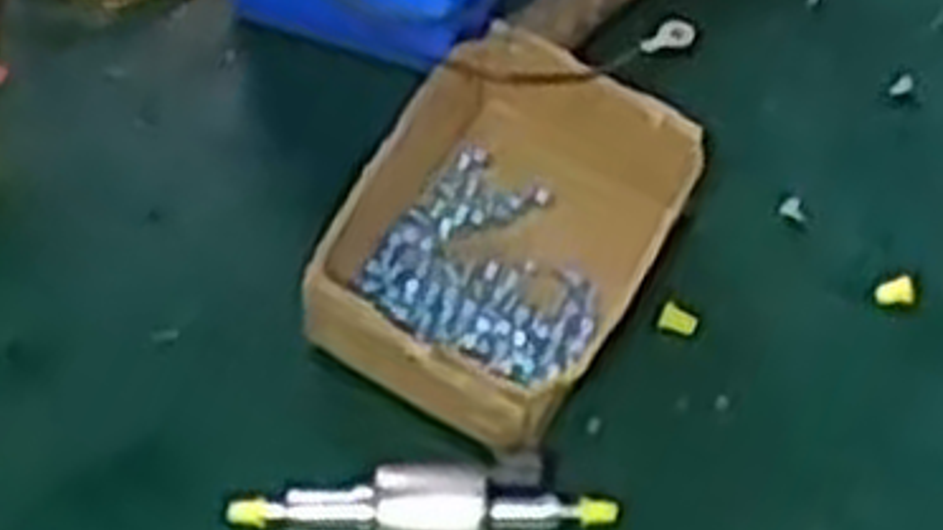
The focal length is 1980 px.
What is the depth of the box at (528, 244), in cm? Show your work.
Edges: (602, 72), (400, 402)
Real size ≈ 14.4 cm
Size in the image = √((602 − 400)² + (402 − 72)²) = 387 px
Depth = focal length × real size ÷ size in the image = 1980 × 14.4 ÷ 387 = 73.7 cm
